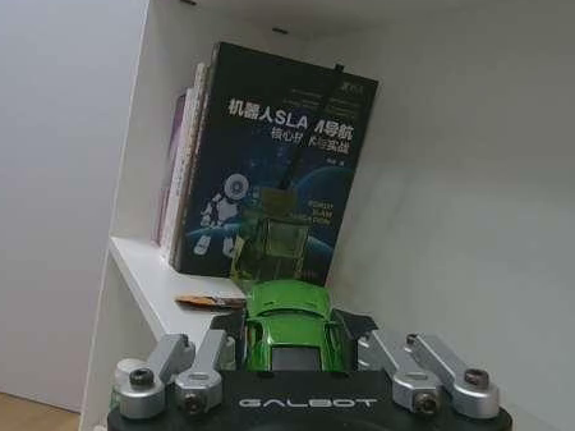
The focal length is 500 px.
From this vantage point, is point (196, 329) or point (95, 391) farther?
point (95, 391)

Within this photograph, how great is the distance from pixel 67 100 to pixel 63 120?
8.0cm

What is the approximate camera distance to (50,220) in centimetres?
207.4

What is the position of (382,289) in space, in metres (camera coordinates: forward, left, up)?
(0.535, -0.100, -0.079)

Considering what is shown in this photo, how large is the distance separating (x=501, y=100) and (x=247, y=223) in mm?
282

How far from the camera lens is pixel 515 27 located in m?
0.422

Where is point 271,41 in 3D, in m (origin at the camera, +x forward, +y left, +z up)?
(0.720, 0.024, 0.251)

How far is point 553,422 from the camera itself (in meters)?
0.355

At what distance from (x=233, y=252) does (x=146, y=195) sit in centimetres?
18.6

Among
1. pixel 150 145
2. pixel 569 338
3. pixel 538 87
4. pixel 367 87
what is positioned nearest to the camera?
pixel 569 338

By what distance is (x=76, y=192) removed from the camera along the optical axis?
6.802ft

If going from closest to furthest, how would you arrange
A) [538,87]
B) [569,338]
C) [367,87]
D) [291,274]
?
[569,338] < [538,87] < [291,274] < [367,87]

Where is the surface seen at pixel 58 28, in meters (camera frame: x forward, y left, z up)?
(1.822, 0.860, 0.700)

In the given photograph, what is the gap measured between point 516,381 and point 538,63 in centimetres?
24.7

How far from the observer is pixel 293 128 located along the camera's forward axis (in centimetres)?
56.8

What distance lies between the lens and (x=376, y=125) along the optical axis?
22.74 inches

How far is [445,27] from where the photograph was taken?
1.626 feet

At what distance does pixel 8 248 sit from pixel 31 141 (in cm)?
45.3

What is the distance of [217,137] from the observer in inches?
21.49

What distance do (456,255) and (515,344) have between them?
0.092m

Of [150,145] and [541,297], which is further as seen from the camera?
[150,145]

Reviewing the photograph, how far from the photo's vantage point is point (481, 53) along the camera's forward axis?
1.481ft

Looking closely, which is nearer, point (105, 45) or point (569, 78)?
point (569, 78)
